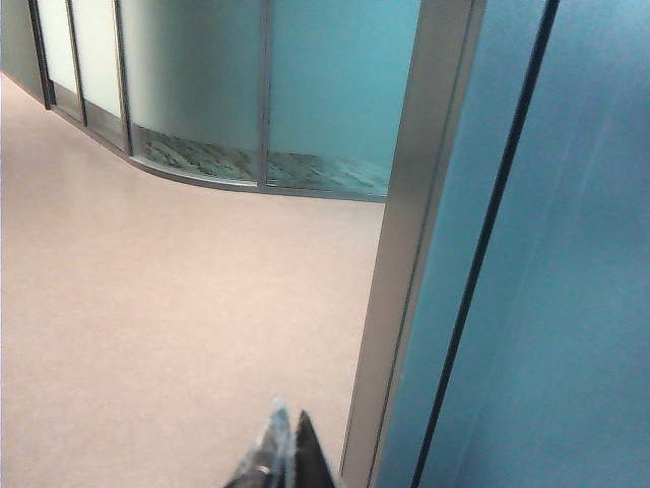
Question: What depth would a depth sensor at the camera report for the spot at pixel (451, 277) (mm)?
Answer: 221

Question: Does the spot at pixel (440, 256) fall at a range of less than 100 mm from the camera?
Answer: no

Question: I need the actual distance from the spot at pixel (440, 256) to the spot at pixel (451, 277), not the on-screen one. Answer in mm.
Answer: 13

